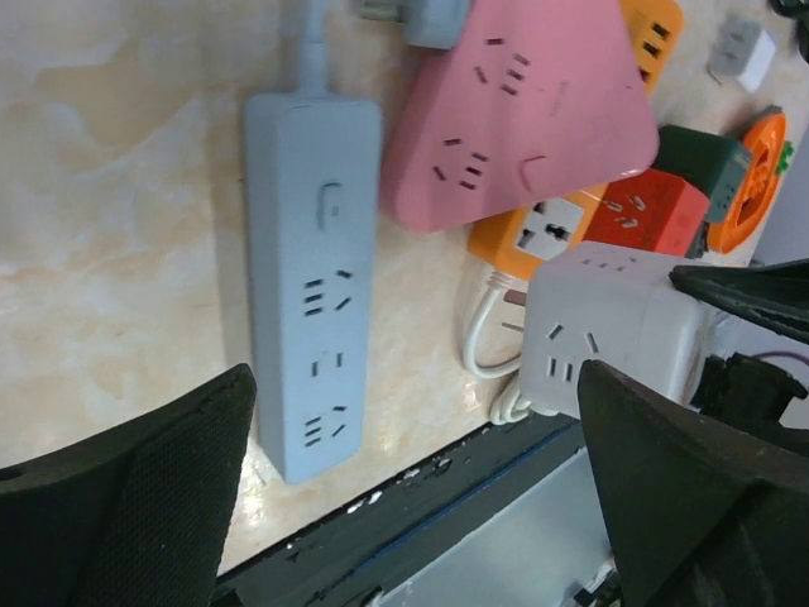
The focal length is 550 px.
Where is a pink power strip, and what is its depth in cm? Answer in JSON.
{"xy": [527, 125], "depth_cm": 23.3}
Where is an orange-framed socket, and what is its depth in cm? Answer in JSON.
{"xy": [766, 138], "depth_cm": 51.1}
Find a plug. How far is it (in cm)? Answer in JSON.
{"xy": [743, 51], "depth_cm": 40.5}
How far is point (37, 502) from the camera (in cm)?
6.3
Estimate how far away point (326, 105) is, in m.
0.184
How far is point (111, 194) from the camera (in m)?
0.176
